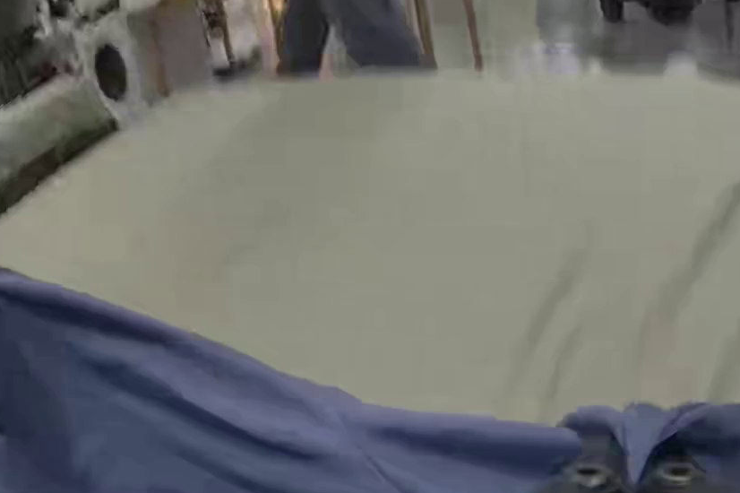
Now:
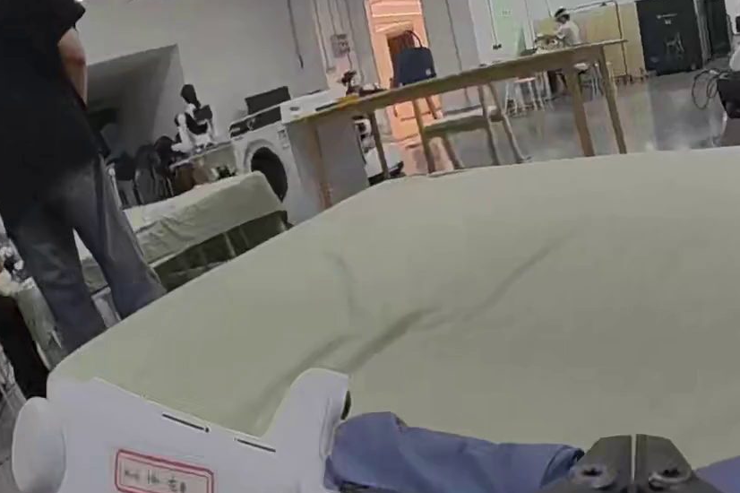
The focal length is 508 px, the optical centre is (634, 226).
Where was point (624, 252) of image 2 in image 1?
[341, 239]
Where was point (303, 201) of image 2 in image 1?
[137, 102]
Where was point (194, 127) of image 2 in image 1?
[57, 12]
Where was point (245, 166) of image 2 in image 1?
[88, 63]
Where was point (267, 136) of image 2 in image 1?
[111, 29]
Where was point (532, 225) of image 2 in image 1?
[276, 178]
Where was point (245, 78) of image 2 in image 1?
out of view
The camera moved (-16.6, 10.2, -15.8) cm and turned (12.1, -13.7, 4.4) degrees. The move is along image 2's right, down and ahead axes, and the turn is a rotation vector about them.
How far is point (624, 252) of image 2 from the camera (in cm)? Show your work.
In image 1: (341, 239)
Lens distortion: too large to triangulate
Estimated depth ≈ 67.0 cm
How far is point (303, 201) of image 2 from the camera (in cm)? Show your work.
In image 1: (137, 102)
Lens distortion: too large to triangulate
Estimated depth ≈ 251.6 cm
